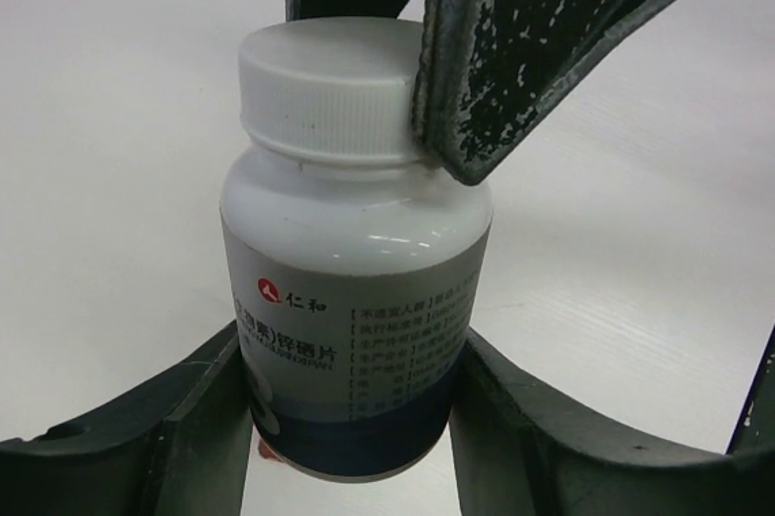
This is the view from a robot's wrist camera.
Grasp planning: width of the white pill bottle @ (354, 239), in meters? 0.045 meters
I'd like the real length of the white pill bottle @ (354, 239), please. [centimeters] I'd say 9.1 centimeters.
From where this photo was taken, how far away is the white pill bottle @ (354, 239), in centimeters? 7.9 centimeters, roughly.
